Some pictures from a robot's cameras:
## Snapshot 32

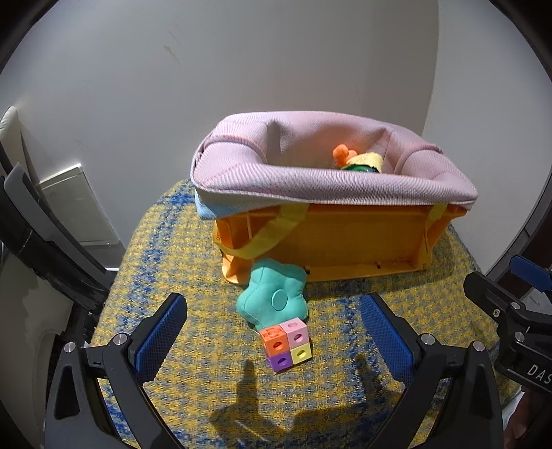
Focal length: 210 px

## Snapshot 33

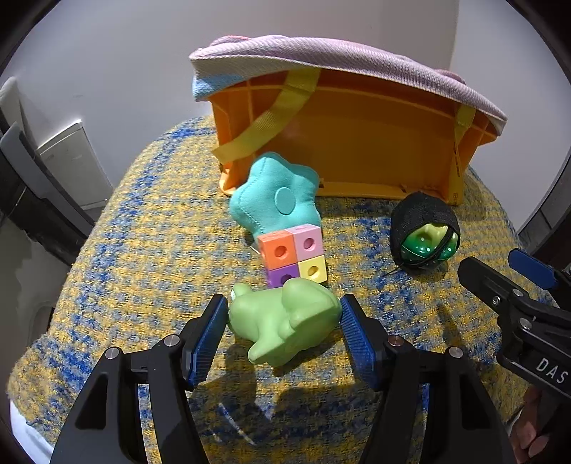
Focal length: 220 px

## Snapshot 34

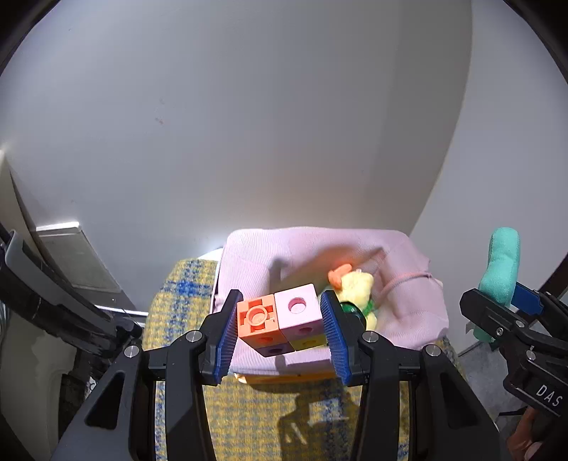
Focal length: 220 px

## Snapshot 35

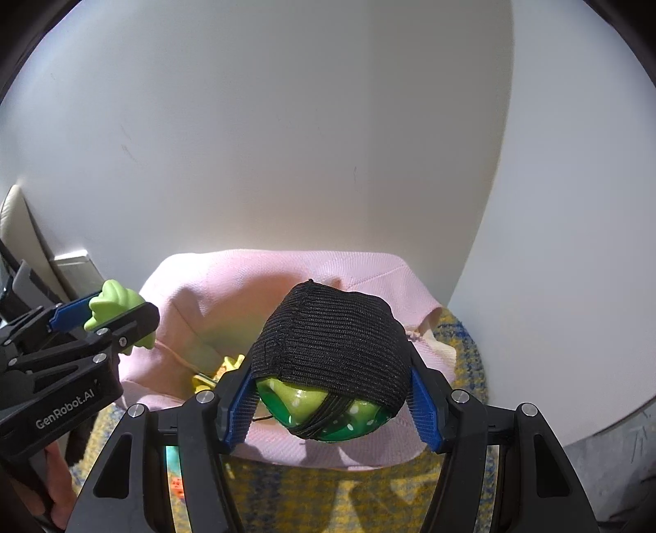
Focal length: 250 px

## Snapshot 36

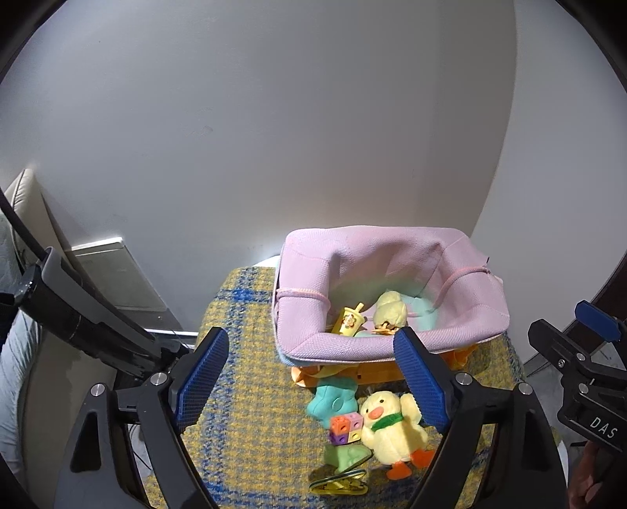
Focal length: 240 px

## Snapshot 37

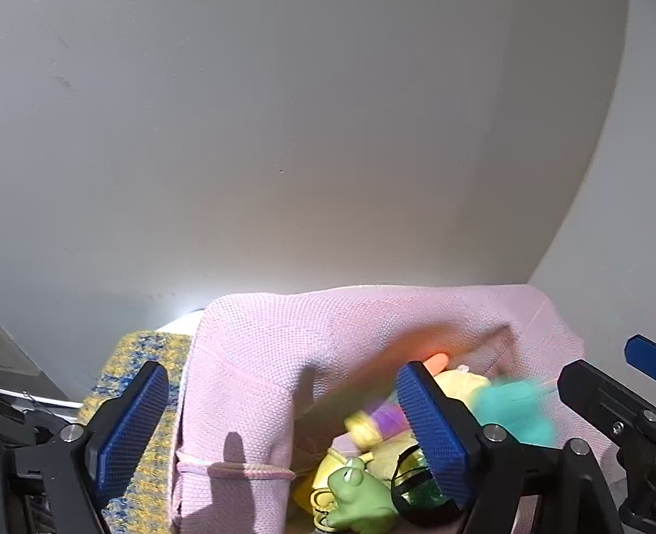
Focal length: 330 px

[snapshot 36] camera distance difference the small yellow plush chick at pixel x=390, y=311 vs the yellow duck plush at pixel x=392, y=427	4.1 in
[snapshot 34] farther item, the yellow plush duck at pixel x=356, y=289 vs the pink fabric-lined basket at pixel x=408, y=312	The yellow plush duck
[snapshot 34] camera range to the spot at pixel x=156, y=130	11.6 in
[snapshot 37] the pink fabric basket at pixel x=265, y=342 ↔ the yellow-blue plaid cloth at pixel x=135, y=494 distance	8.4 in
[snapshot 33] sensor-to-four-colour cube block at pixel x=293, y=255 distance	5.5 in
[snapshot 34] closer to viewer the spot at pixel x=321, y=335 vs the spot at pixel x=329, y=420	The spot at pixel x=321, y=335
